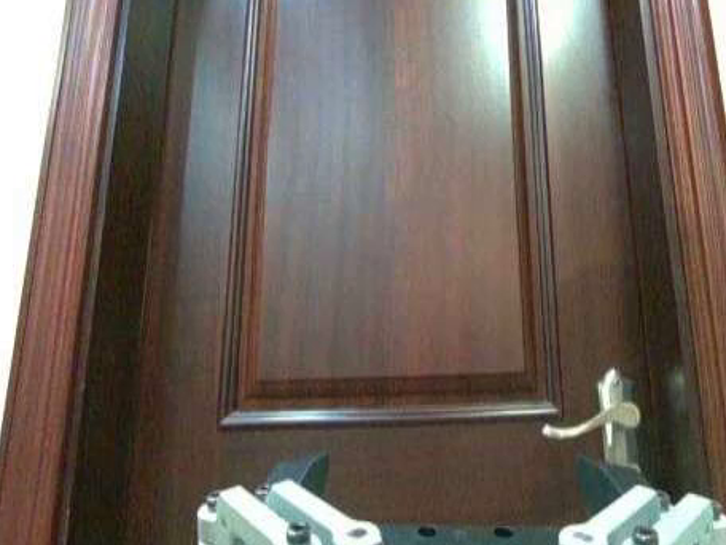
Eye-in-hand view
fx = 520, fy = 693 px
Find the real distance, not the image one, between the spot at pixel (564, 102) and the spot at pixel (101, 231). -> Just about 0.639 metres.
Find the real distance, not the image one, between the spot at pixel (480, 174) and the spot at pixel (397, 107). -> Just about 0.148 metres.
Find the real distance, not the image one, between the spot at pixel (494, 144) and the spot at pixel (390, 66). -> Just about 0.185 metres.
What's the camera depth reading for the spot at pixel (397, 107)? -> Close to 0.778 metres.
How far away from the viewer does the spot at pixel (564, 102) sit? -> It's roughly 0.744 metres from the lens.
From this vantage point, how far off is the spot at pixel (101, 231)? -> Around 0.667 metres.
